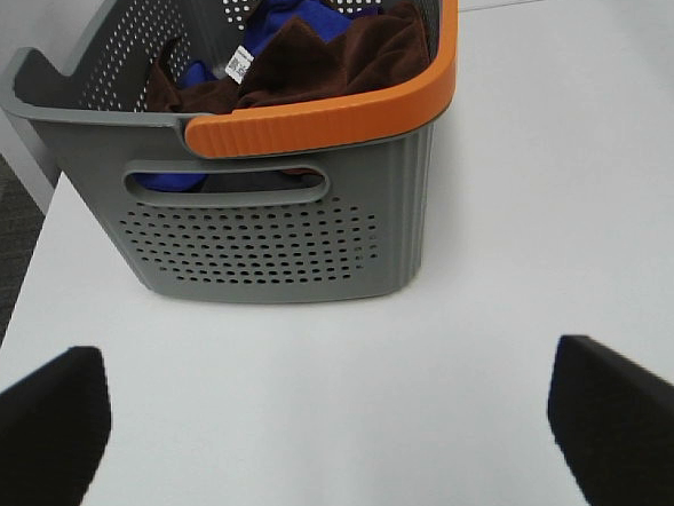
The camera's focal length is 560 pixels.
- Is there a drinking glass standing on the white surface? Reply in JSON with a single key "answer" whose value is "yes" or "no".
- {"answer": "no"}
- What's the camera depth reading for point (667, 5)?
- 654 millimeters
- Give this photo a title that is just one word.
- Laundry
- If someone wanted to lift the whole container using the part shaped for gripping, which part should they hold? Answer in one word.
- Handle
